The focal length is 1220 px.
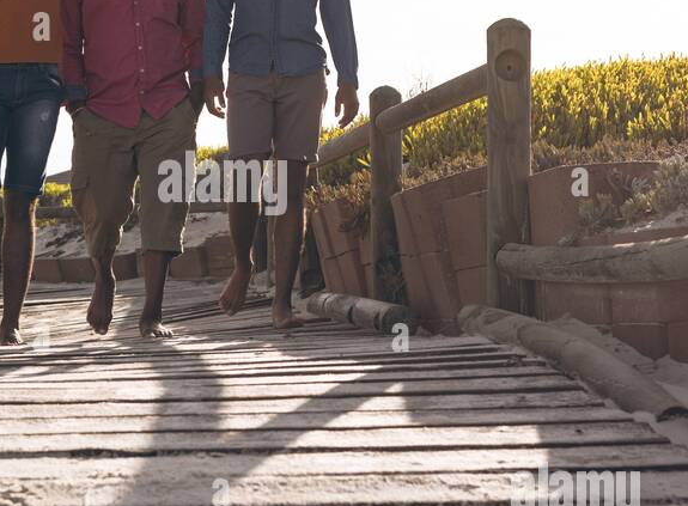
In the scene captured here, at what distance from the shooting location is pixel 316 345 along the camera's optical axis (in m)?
5.54

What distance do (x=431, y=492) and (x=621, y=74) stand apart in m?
9.16

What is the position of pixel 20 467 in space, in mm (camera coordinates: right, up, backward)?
(-808, -537, -2997)

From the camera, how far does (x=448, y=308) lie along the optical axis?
20.9 feet

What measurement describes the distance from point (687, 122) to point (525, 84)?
3.50 m

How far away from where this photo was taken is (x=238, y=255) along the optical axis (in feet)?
20.6

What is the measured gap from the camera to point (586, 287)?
4.82m

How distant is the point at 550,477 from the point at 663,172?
8.41ft

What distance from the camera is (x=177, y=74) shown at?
5.59 m

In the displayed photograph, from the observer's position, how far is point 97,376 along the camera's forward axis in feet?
13.4

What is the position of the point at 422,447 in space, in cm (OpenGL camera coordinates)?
(21, -53, -333)

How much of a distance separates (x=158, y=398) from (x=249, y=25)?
244 cm

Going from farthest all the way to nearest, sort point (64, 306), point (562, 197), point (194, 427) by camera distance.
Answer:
1. point (64, 306)
2. point (562, 197)
3. point (194, 427)

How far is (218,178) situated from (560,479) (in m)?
3.90

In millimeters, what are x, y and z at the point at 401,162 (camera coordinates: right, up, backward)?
(334, 538, -7271)

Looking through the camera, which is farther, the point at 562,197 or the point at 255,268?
the point at 255,268

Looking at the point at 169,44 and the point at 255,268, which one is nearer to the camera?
the point at 169,44

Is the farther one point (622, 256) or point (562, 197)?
point (562, 197)

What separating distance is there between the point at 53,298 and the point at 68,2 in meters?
5.32

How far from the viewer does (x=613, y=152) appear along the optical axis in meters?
7.27

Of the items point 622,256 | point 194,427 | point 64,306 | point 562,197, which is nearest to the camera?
point 194,427

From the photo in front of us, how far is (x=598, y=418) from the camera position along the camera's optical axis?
12.1 ft

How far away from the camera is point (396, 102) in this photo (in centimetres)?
710
